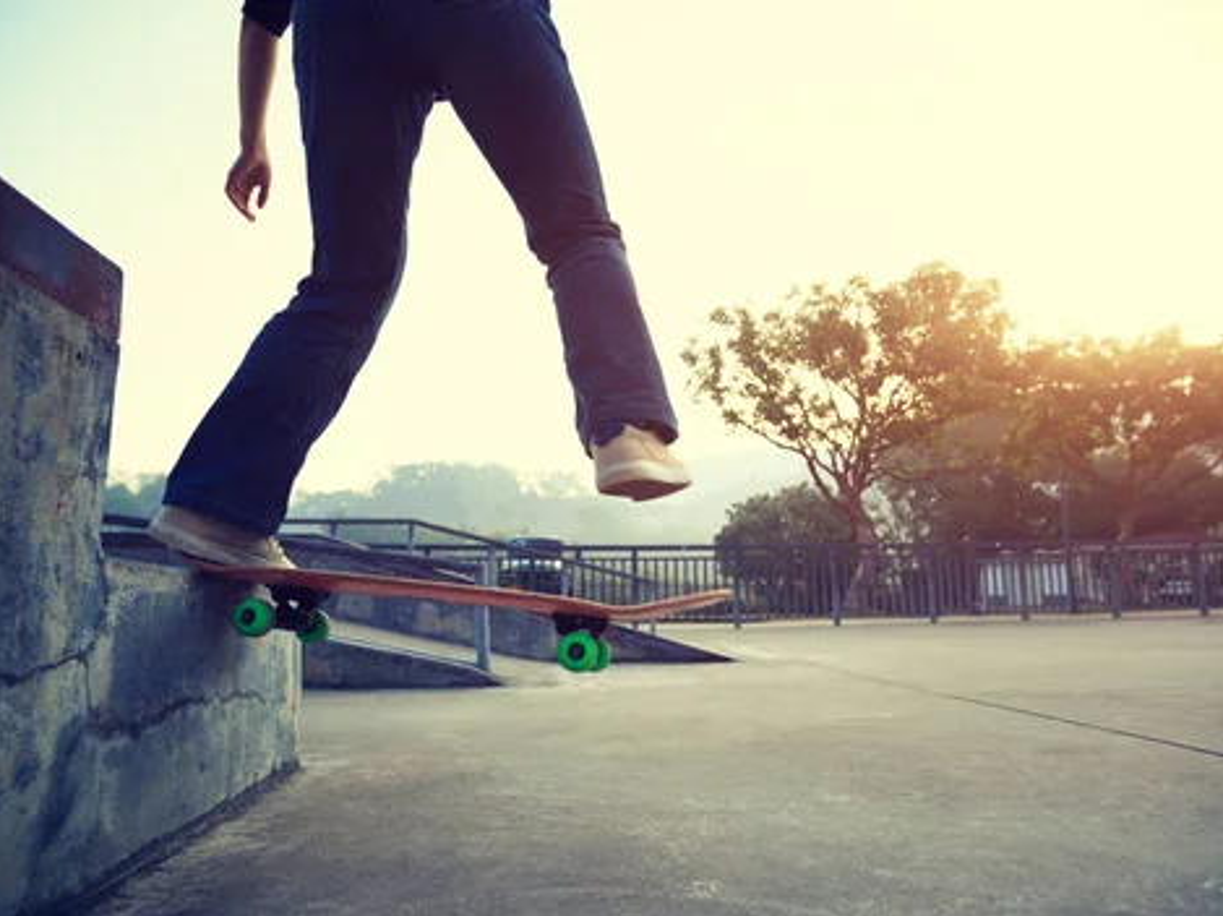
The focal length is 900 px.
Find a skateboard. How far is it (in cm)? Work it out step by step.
Pixel: (551, 606)
Opposite edges: (186, 559), (723, 601)
Apparent size = sqrt((723 - 186)^2 + (601 - 559)^2) = 539 px
Actual size: about 77.6 cm
Distance from the camera = focal length * actual size / apparent size = 900 * 77.6 / 539 = 129.6 cm
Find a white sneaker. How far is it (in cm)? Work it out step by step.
Pixel: (215, 541)
Opposite edges: (152, 520), (295, 567)
Apparent size = sqrt((295 - 152)^2 + (567 - 520)^2) = 151 px
Actual size: about 20.1 cm
Distance from the camera = focal length * actual size / apparent size = 900 * 20.1 / 151 = 119.8 cm
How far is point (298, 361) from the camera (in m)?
1.276
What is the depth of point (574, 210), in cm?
130.8
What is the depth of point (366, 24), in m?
1.285
